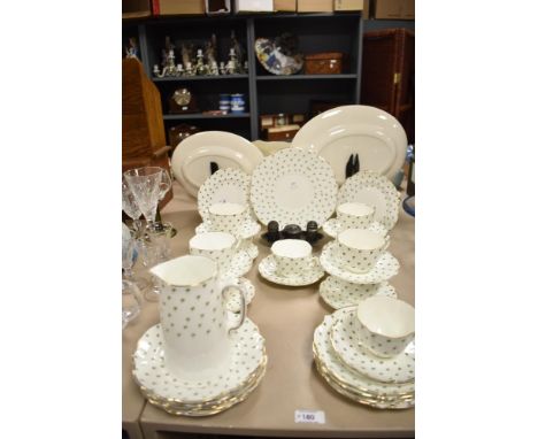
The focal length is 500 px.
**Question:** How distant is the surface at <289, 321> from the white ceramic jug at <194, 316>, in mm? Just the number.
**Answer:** 193

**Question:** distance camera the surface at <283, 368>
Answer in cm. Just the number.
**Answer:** 65.9

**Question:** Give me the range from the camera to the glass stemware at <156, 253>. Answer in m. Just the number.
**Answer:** 0.912

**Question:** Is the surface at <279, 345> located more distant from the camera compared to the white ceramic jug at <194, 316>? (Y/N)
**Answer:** Y

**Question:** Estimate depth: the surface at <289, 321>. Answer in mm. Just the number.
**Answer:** 747

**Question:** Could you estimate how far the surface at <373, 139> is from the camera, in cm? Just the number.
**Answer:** 111.0

